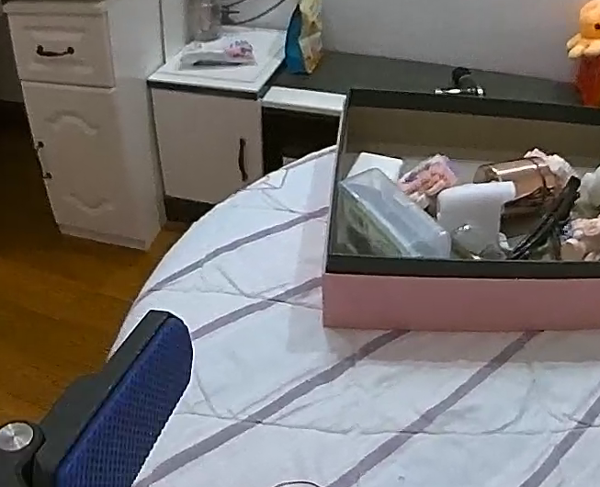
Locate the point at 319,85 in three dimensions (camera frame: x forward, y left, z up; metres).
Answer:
(1.354, -0.042, 0.384)

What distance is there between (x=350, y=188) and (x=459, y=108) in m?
0.191

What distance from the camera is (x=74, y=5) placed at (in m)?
1.079

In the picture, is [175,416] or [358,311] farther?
[358,311]

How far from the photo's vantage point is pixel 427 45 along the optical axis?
4.822ft

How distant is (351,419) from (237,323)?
9.7cm

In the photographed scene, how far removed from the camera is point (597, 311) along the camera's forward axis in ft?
1.094

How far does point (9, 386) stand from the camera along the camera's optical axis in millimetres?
1143

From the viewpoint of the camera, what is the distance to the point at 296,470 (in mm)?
279

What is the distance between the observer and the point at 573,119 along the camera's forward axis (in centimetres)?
48.8

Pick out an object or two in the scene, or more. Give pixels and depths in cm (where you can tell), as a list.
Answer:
- rose-gold cup (513,175): 40.8 cm
- clear case (387,222)

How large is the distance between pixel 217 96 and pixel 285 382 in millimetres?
1084

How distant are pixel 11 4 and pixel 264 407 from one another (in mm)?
1204

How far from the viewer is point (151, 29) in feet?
4.242

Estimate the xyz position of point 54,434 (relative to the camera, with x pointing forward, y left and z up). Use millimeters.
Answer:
(80, 39, -30)

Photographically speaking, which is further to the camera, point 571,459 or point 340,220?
point 340,220

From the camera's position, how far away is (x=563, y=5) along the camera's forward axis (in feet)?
4.249

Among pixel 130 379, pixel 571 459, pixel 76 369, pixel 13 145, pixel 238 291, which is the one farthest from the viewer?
pixel 13 145
